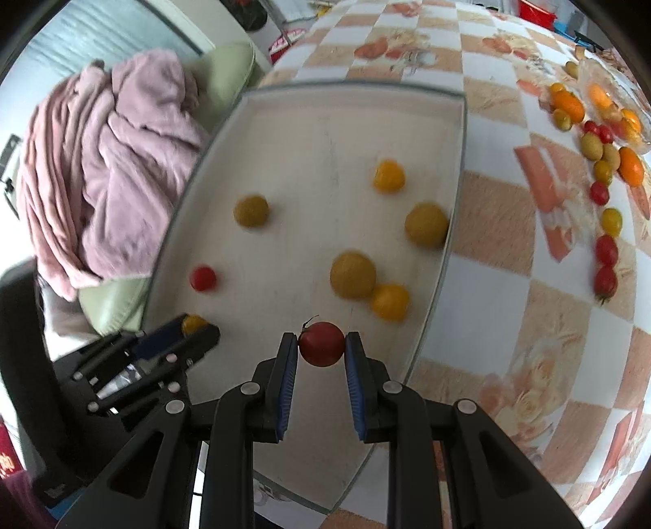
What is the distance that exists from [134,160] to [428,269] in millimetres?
544

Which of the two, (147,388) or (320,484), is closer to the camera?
(147,388)

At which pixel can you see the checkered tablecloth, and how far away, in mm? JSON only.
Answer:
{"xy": [509, 251], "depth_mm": 126}

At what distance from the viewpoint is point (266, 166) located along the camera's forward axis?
7.84 inches

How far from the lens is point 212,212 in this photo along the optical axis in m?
0.211

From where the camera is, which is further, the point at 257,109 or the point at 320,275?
the point at 257,109

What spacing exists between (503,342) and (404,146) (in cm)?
15.1

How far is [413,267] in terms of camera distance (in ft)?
0.473

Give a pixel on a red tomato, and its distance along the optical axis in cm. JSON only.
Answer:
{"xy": [321, 343], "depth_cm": 11.4}

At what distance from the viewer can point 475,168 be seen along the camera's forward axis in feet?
0.468

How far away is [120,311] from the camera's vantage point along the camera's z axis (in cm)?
49.2

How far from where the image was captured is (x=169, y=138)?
38.3 cm

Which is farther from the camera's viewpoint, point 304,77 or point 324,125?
point 304,77

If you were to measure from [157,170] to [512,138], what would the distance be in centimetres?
57.9

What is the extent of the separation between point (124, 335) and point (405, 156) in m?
0.250

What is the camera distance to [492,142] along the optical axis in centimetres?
14.0

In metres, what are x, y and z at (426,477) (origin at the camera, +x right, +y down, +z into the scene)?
(0.024, 0.045, 0.039)

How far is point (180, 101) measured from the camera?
1.319 ft

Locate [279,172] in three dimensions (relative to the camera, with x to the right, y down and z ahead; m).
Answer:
(-0.033, -0.087, 0.192)
